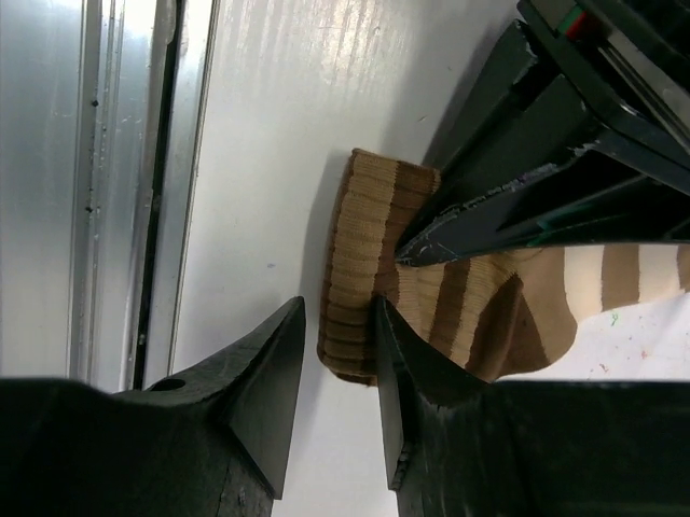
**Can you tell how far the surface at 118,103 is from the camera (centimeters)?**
13.1 cm.

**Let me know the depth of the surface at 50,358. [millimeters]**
151 mm.

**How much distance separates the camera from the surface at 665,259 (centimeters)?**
21.5 cm.

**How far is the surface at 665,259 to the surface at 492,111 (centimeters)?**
15.7 cm.

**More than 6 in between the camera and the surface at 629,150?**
No.

